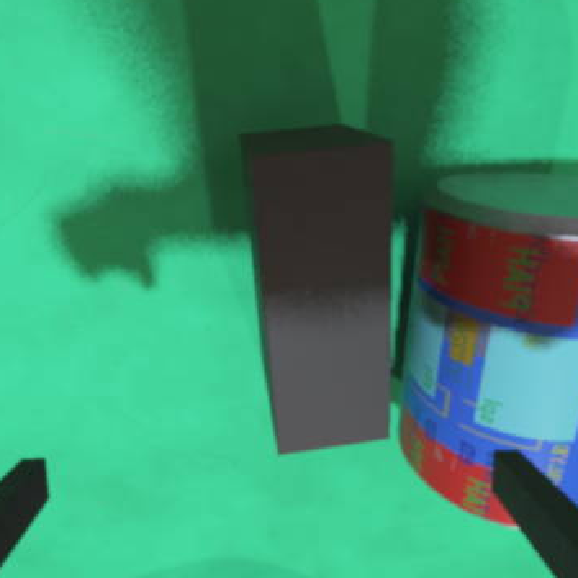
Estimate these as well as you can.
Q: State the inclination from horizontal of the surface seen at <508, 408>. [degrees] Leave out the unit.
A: 34
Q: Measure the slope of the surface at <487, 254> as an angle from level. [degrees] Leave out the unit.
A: 55
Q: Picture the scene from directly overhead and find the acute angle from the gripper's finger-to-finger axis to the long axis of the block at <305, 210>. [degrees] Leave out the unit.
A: 87
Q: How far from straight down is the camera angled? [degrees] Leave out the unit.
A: 26
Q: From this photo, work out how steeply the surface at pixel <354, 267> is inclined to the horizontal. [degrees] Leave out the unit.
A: 0
